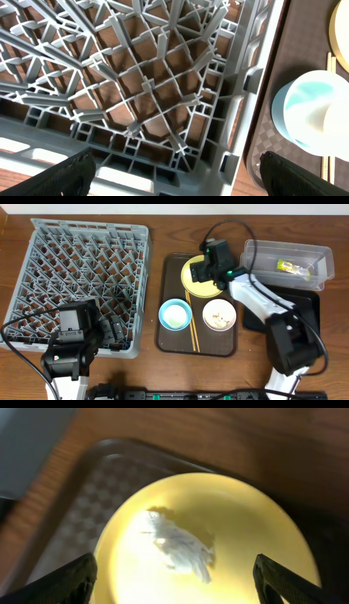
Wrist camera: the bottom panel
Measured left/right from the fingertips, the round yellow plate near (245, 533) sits 6.6 cm to the right.
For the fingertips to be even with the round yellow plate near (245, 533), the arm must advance 6.5 cm.
